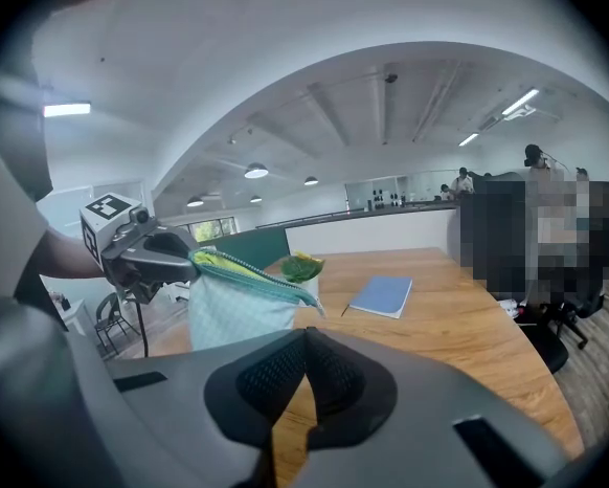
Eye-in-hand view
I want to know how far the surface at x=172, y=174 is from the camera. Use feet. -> About 6 feet from the camera.
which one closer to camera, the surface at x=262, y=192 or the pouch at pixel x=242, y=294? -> Pretty sure it's the pouch at pixel x=242, y=294.
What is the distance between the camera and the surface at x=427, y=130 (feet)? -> 12 feet.
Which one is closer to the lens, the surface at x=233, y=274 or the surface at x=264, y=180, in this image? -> It looks like the surface at x=233, y=274 is nearer.
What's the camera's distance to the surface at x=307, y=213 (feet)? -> Roughly 20 feet from the viewpoint.
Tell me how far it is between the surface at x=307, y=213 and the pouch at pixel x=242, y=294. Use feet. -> Straight line: 20 feet.
